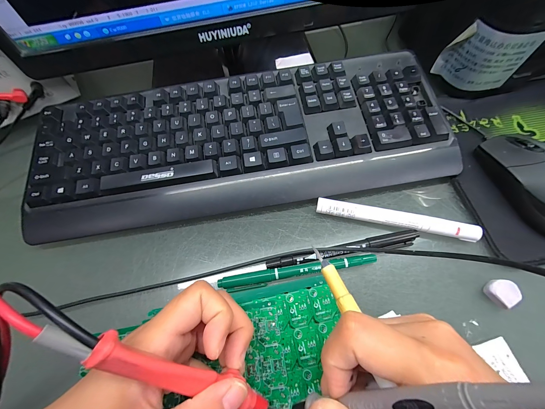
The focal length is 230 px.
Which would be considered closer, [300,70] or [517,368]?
[517,368]

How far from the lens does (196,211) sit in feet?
0.77

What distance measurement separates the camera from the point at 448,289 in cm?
19.8

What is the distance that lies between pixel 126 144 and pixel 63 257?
0.13m

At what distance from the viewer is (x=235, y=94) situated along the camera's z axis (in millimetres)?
255

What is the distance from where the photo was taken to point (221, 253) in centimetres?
22.2

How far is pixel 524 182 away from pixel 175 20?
0.37m

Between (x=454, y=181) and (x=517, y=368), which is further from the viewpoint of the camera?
(x=454, y=181)

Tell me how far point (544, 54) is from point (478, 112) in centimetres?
7.3

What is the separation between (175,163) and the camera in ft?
0.76

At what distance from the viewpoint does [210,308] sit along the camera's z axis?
0.436ft

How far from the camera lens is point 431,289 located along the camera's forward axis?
0.20 metres

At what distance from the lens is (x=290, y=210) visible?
239 millimetres

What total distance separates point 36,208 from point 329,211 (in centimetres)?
29.0

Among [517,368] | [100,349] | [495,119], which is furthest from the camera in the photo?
[495,119]

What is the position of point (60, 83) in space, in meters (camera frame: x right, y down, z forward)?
(-0.276, -0.157, 0.300)

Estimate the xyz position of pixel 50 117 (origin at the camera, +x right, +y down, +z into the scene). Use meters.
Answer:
(-0.246, -0.096, 0.256)

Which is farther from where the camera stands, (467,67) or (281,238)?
(467,67)

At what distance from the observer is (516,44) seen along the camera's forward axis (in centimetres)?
22.5

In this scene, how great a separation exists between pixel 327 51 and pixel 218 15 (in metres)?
0.18

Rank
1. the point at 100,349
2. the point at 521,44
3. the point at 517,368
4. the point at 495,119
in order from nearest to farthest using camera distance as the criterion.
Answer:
the point at 100,349 → the point at 517,368 → the point at 521,44 → the point at 495,119

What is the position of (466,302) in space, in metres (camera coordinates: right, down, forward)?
(0.164, 0.083, 0.194)

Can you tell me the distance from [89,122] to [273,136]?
20.6cm
